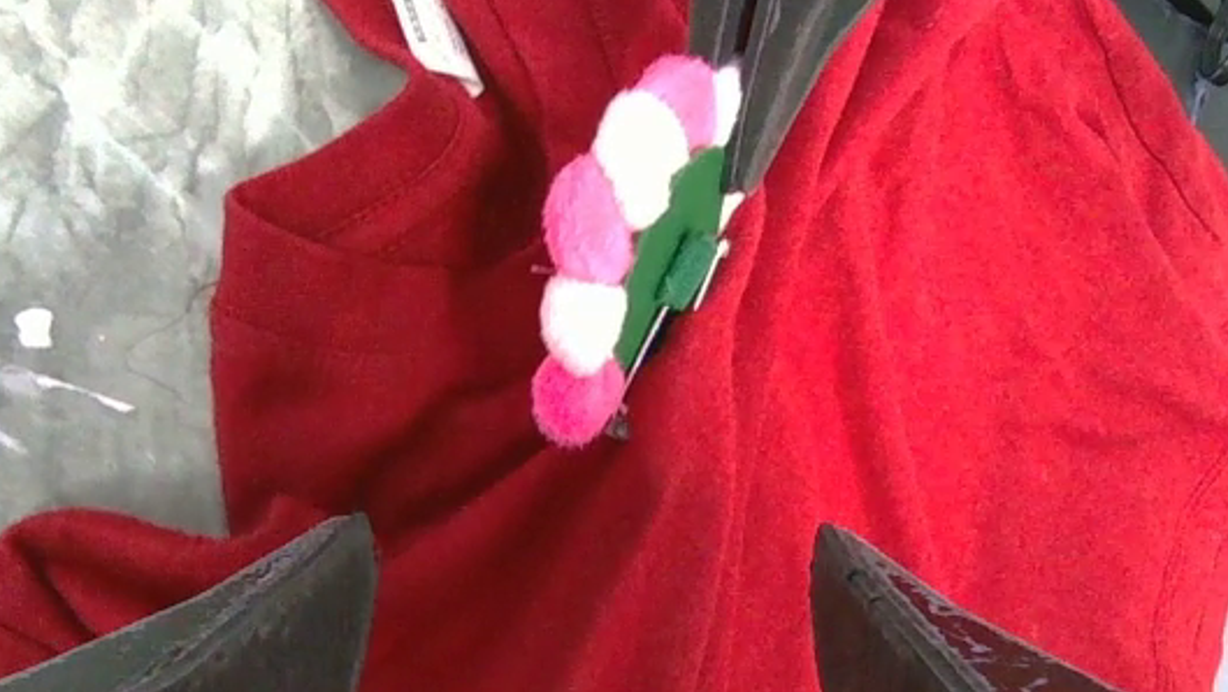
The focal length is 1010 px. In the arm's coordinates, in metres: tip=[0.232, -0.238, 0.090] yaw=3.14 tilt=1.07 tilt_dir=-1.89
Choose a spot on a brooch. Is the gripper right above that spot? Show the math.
Brooch: at (634, 249)
Spot straight below the gripper: (470, 541)
Offset right in the image ≈ 0.007 m
Offset up in the image ≈ 0.046 m
Image right, in the arm's axes = (cos(yaw), sin(yaw)) = (cos(3.14), sin(3.14)) = (-1.000, 0.002)
Image up, in the arm's axes = (-sin(yaw), cos(yaw)) = (-0.002, -1.000)
Move = offset right × image right + offset up × image up = 0.007 × (-1.000, 0.002) + 0.046 × (-0.002, -1.000) = (-0.007, -0.046) m
Goal = tip + move = (0.232, -0.238) + (-0.007, -0.046) = (0.225, -0.284) m
Length of the move = √((-0.007)² + (-0.046)²) = 0.047 m
Lined up (within 0.02 m)? 0.047 ≥ 0.02, so no
